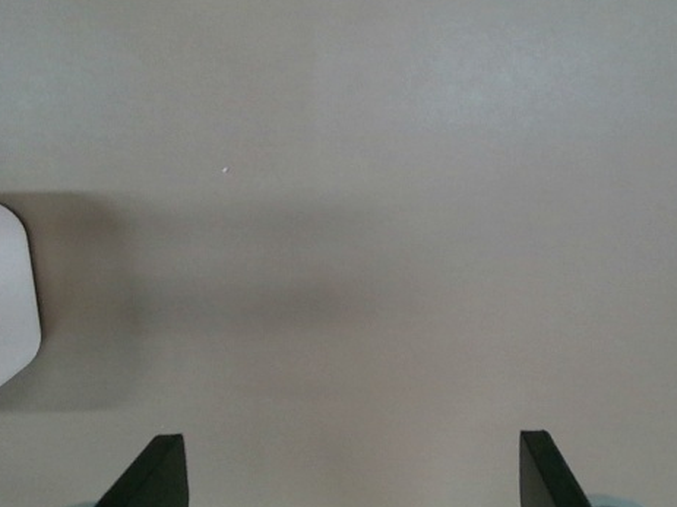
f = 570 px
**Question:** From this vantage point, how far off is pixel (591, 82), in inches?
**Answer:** 21.8 in.

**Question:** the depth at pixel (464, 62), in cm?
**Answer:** 56.5 cm.

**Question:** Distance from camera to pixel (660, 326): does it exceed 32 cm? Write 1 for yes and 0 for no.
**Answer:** 1

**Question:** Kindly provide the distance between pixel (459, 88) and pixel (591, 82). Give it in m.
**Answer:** 0.136 m.

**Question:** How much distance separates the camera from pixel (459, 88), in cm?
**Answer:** 57.1 cm.

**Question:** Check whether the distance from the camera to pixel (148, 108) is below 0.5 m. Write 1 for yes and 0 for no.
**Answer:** 0

